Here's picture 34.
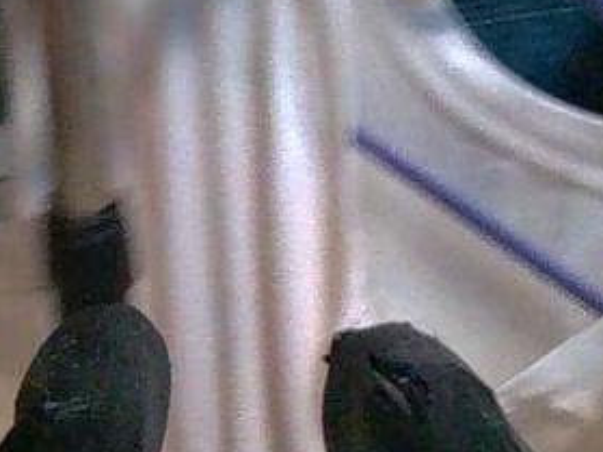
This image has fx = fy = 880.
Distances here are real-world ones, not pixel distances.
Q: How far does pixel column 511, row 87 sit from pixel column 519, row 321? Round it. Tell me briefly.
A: I'd say 3 inches.
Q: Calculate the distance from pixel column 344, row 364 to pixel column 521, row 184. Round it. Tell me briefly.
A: Roughly 9 inches in a straight line.
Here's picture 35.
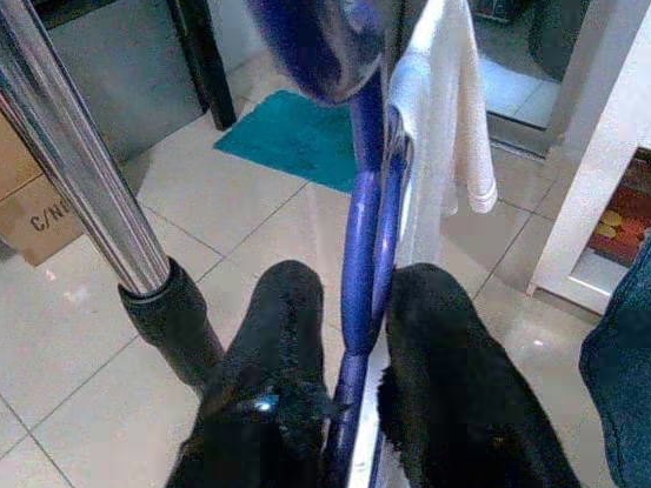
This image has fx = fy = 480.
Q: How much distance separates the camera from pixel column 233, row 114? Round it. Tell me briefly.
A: I'd say 56 inches.
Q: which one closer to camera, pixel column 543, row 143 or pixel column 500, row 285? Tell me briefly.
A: Pixel column 500, row 285 is closest.
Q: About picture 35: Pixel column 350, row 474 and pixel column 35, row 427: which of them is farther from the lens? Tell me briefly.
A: The farther one is pixel column 35, row 427.
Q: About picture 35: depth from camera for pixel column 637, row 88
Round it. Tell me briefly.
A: About 26 inches.
